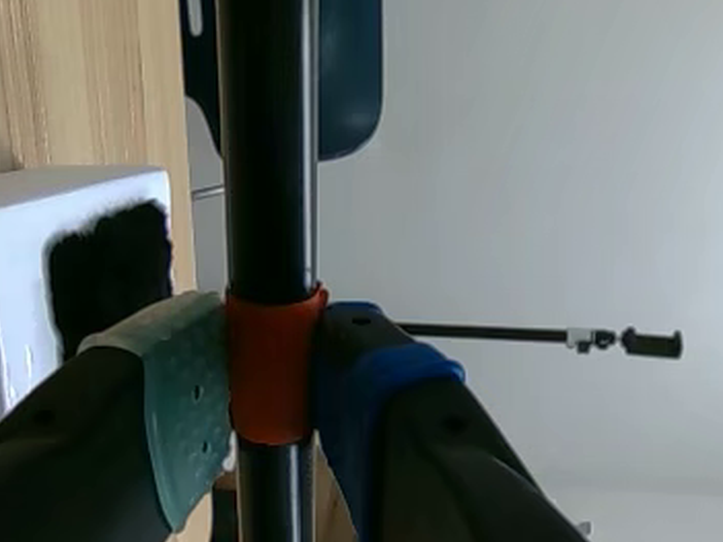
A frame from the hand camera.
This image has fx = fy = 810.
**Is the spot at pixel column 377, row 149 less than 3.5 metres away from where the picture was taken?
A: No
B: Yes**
B

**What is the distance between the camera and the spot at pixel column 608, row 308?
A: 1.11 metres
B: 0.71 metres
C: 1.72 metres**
C

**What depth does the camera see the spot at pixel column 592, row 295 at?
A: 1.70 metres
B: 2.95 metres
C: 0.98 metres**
A

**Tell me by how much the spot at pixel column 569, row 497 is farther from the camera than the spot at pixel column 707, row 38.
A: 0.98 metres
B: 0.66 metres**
B

